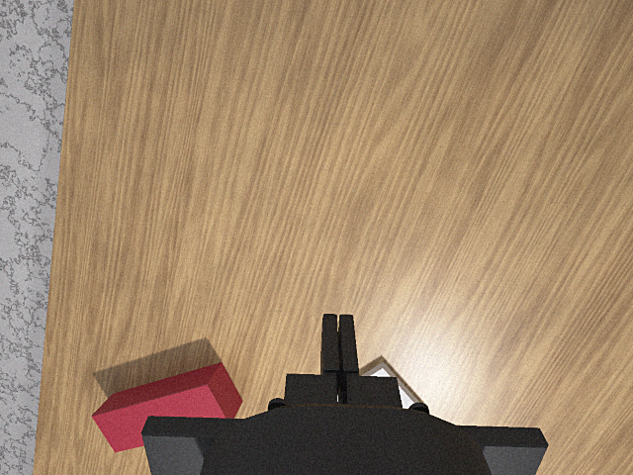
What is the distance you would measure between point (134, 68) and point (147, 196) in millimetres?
95

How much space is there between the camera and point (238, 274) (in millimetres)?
346

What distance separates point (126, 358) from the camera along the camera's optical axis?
0.398m

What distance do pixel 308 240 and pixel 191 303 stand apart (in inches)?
4.74

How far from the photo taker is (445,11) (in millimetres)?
259

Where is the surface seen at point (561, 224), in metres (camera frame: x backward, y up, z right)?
(-0.286, 0.009, 0.164)

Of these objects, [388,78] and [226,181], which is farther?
[226,181]

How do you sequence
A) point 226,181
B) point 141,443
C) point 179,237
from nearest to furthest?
point 226,181 < point 179,237 < point 141,443

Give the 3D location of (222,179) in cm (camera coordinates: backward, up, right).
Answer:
(-32.2, 4.4, -7.2)

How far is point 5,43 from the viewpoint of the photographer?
1.224m

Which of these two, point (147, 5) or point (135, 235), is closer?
point (147, 5)

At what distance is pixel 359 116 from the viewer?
0.289 m

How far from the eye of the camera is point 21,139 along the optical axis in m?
1.315

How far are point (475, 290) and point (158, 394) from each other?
0.908 ft

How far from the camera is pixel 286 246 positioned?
12.99 inches

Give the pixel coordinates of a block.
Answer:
(167,400)

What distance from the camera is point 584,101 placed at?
10.26 inches

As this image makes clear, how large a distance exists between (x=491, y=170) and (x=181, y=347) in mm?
294
